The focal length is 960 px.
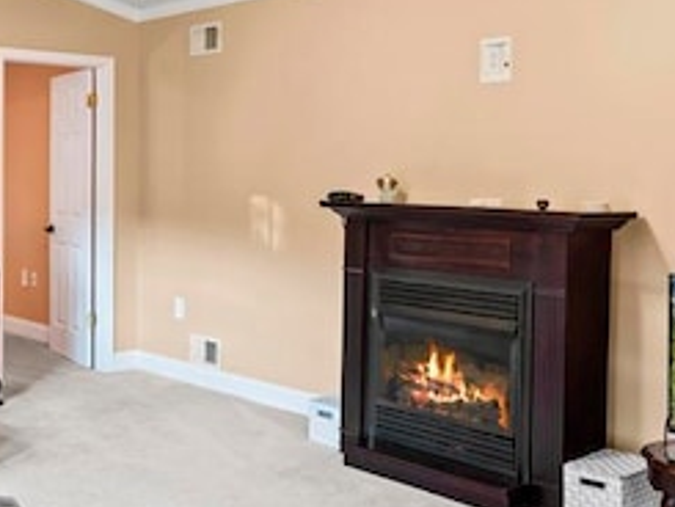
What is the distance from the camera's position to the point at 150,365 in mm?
6501

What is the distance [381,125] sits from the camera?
16.9ft

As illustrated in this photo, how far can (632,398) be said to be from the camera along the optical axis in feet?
14.4

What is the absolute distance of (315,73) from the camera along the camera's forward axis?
5425 millimetres

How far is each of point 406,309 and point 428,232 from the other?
38 centimetres

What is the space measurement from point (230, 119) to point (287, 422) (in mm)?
1873

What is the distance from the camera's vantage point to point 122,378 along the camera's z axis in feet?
20.3

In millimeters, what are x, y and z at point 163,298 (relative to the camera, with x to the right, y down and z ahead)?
(-1180, 310, 6427)

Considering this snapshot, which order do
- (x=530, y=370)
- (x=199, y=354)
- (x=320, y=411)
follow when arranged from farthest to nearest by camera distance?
(x=199, y=354) → (x=320, y=411) → (x=530, y=370)

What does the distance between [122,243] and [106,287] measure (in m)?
0.32

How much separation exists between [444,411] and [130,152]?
9.86ft

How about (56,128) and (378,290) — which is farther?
(56,128)

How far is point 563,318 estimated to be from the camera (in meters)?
4.12

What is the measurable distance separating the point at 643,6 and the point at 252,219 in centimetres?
254

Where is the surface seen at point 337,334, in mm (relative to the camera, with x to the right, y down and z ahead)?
(-23, 443, 5450)

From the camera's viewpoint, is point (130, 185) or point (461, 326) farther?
point (130, 185)

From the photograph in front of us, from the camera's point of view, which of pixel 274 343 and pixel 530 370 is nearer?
pixel 530 370

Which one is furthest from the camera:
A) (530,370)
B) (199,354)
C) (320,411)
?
(199,354)

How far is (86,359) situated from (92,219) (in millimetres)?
972

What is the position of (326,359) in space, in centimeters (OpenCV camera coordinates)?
(-8, 59, 551)

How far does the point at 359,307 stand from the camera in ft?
15.6

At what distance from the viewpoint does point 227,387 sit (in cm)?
601

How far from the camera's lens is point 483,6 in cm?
471
